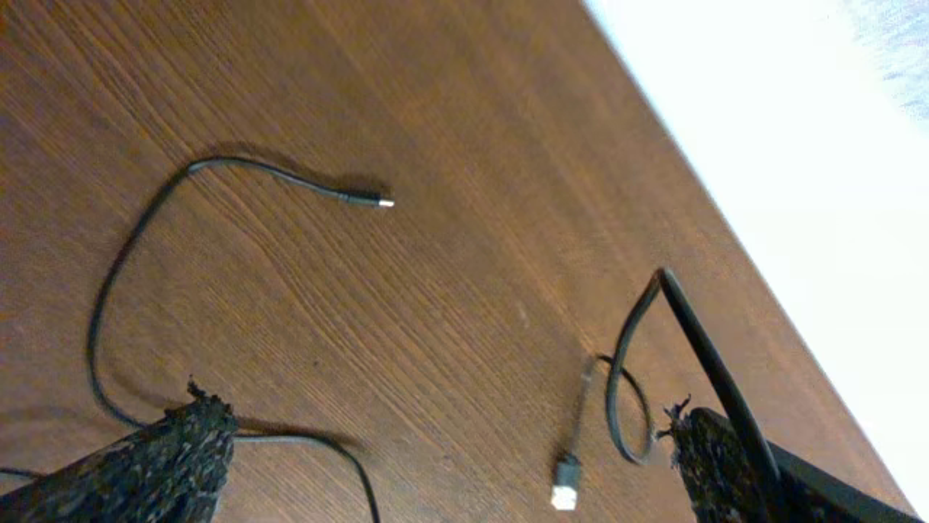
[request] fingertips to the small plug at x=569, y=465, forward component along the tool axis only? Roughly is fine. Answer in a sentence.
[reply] Only counting the approach direction, the small plug at x=569, y=465 is forward of the fingertip plane by 0.13 m.
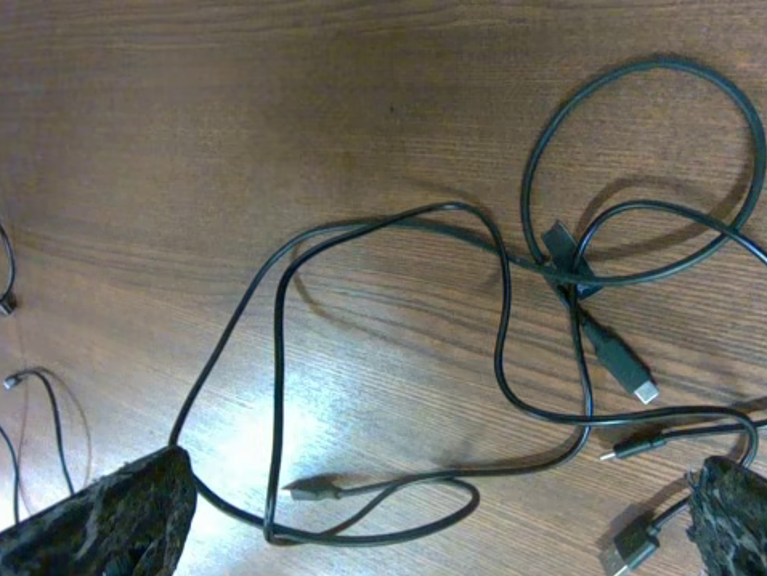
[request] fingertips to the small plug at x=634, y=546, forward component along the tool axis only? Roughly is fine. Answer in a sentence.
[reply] Only counting the approach direction, the small plug at x=634, y=546 is forward of the fingertip plane by 0.09 m.
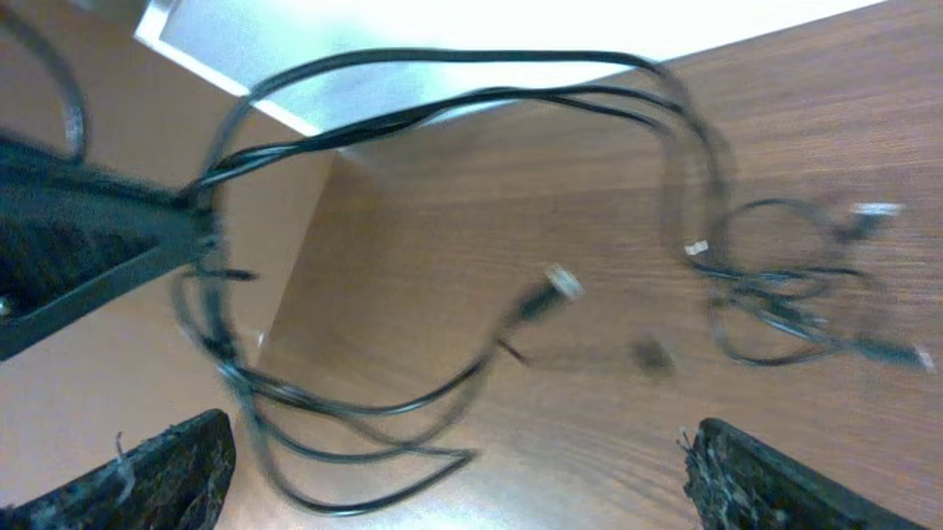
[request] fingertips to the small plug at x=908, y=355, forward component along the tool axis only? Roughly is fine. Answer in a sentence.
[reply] Only counting the approach direction, the small plug at x=908, y=355 is forward of the fingertip plane by 0.17 m.
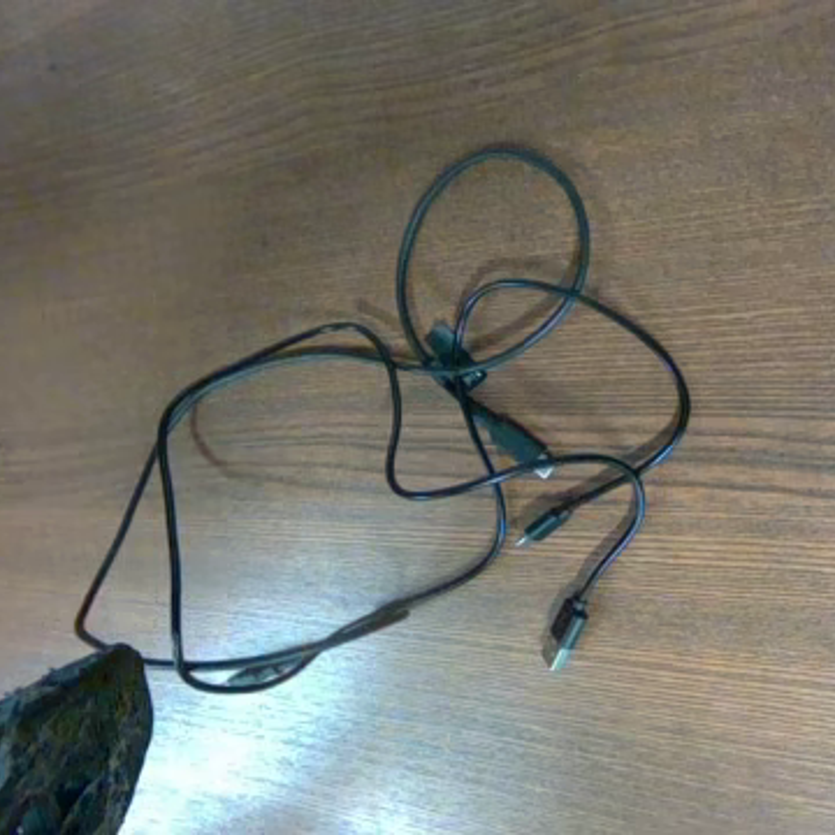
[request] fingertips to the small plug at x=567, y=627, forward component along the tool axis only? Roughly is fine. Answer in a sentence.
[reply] Only counting the approach direction, the small plug at x=567, y=627 is forward of the fingertip plane by 0.18 m.
